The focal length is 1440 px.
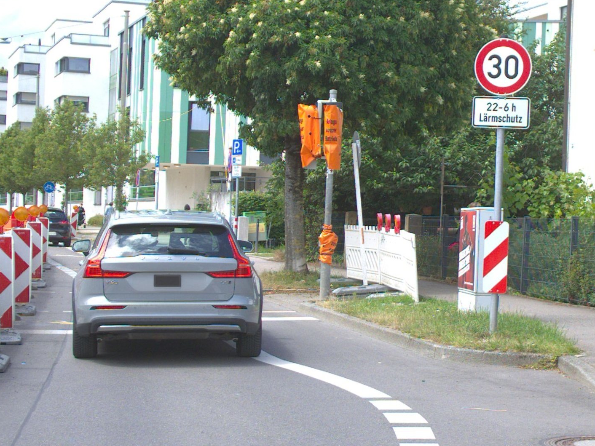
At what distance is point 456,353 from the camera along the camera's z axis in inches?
580

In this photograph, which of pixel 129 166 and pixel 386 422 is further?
pixel 129 166

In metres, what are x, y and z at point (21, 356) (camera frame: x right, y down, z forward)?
(-2.79, 1.34, 14.67)

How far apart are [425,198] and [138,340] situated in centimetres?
2272

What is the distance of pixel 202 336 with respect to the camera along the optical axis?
13.1m

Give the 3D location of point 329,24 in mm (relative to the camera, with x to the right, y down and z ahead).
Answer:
(524, -3236, 23701)

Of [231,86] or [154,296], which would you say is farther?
[231,86]

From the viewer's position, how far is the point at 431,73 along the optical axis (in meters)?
24.9

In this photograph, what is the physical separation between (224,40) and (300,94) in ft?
5.58

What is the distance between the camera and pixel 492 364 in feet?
45.9

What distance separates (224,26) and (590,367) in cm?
1295

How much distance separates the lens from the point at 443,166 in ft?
119

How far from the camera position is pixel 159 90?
7539cm

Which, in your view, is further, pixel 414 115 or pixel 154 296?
pixel 414 115

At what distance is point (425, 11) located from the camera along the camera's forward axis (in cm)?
2476

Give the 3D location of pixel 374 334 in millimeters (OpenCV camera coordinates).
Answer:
(917, 1320, 17230)

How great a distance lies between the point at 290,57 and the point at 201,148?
5102 centimetres

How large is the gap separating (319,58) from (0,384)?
40.0ft

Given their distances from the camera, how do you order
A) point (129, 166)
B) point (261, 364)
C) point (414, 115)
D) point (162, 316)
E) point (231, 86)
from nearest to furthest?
1. point (162, 316)
2. point (261, 364)
3. point (414, 115)
4. point (231, 86)
5. point (129, 166)

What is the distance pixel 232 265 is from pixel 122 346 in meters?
1.51

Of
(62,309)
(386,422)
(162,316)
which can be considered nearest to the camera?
(386,422)

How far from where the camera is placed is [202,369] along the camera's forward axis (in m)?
13.5

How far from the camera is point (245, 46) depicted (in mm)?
23924
